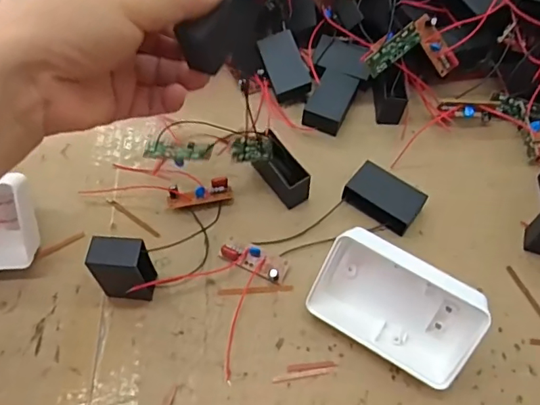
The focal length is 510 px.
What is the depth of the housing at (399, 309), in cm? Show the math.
Edges: (325, 257), (476, 348)
Physical size ≈ 10.0 cm
Size in the image = √((476 − 325)² + (348 − 257)²) = 176 px
Depth = focal length × physical size ÷ size in the image = 510 × 10.0 ÷ 176 = 29.0 cm
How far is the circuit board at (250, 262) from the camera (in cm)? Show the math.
Edges: (222, 244), (286, 276)
Physical size ≈ 4.5 cm
Size in the image = √((286 − 222)² + (276 − 244)²) = 72 px
Depth = focal length × physical size ÷ size in the image = 510 × 4.5 ÷ 72 = 31.9 cm
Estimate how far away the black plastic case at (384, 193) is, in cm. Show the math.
Edges: (351, 176), (416, 216)
Physical size ≈ 5.2 cm
Size in the image = √((416 − 351)² + (216 − 176)²) = 76 px
Depth = focal length × physical size ÷ size in the image = 510 × 5.2 ÷ 76 = 34.9 cm
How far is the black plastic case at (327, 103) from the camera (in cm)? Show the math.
Edges: (342, 73), (316, 129)
Physical size ≈ 4.8 cm
Size in the image = √((342 − 316)² + (129 − 73)²) = 62 px
Depth = focal length × physical size ÷ size in the image = 510 × 4.8 ÷ 62 = 39.5 cm
